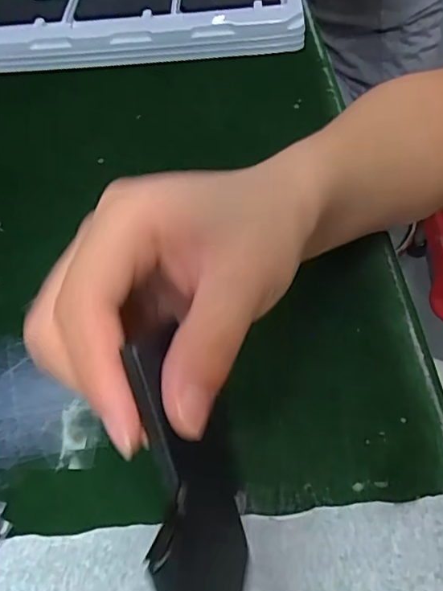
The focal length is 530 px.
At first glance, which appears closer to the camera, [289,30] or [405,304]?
[405,304]

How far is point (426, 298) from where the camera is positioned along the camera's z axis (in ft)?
3.735

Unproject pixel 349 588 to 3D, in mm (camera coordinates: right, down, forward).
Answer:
(52, 120, 218)

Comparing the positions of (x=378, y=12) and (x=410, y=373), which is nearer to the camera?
(x=410, y=373)

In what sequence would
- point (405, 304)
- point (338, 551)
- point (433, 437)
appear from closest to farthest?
point (338, 551), point (433, 437), point (405, 304)

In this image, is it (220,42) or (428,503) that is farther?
(220,42)

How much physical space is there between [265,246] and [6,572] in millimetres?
185

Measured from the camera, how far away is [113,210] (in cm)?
16.1

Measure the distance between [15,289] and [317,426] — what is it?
0.651 ft

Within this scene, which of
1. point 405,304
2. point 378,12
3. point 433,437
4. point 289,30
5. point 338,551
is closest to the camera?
point 338,551

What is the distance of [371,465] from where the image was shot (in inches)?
9.68

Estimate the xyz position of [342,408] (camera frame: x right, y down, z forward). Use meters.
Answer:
(0.060, 0.056, 0.263)

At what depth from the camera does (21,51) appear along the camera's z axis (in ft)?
1.490

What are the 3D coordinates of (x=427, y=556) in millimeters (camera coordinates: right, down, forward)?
(86, 109, 222)

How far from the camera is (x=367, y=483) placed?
24.2cm

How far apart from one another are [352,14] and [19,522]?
27.60 inches

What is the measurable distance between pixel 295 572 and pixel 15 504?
0.429 feet

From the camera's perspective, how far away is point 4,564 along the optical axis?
9.28 inches

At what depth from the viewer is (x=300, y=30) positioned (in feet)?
1.420

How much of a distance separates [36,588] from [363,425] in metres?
0.163

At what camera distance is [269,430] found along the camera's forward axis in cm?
25.9

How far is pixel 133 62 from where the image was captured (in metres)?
0.454
